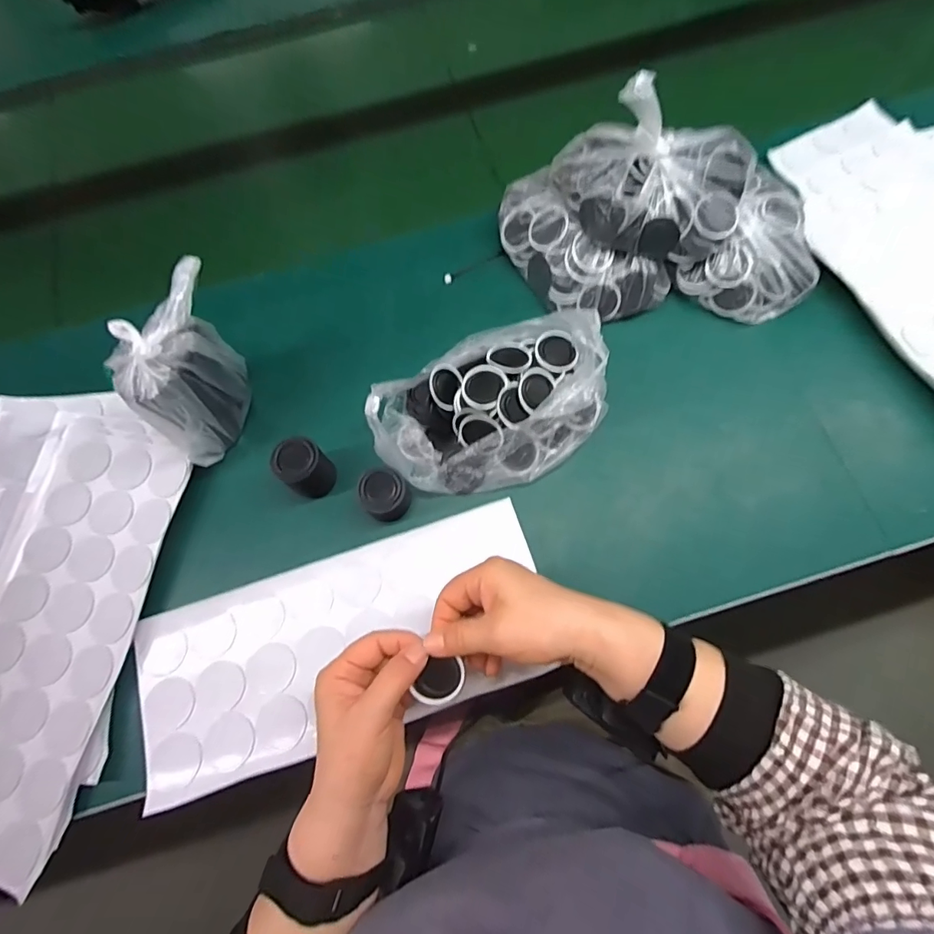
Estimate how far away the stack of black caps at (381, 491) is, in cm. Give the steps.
Opposite edges: (385, 466), (385, 523)
True span ≈ 4.7 cm
Span in pixels = 523 - 466 = 57 px
Focal length ≈ 490 px
Depth = focal length * true span / span in pixels = 490 * 4.7 / 57 = 40.4 cm
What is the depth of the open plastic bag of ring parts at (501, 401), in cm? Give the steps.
Opposite edges: (367, 425), (608, 360)
True span ≈ 21.1 cm
Span in pixels = sqrt((608 - 367)^2 + (425 - 360)^2) = 250 px
Depth = focal length * true span / span in pixels = 490 * 21.1 / 250 = 41.4 cm
